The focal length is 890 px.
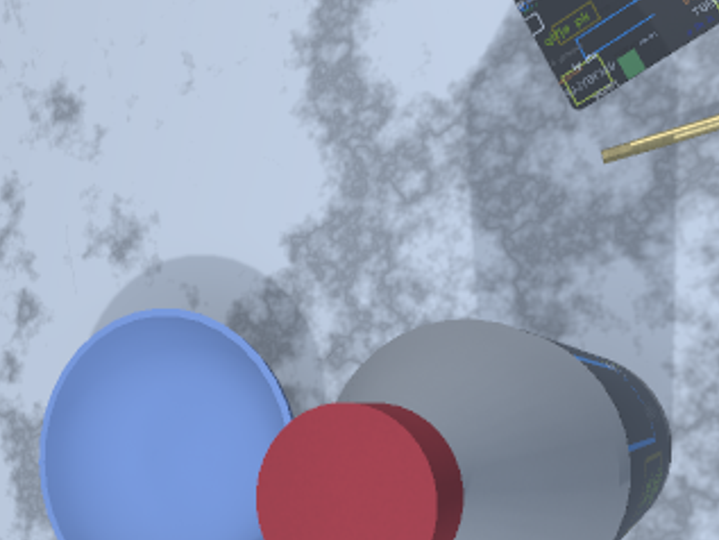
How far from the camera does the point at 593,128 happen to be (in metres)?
0.322

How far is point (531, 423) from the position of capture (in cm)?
16.0

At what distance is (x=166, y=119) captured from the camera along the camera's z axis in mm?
397

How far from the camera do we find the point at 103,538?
362mm

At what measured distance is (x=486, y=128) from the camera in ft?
1.108

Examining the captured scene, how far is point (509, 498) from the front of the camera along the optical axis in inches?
5.93
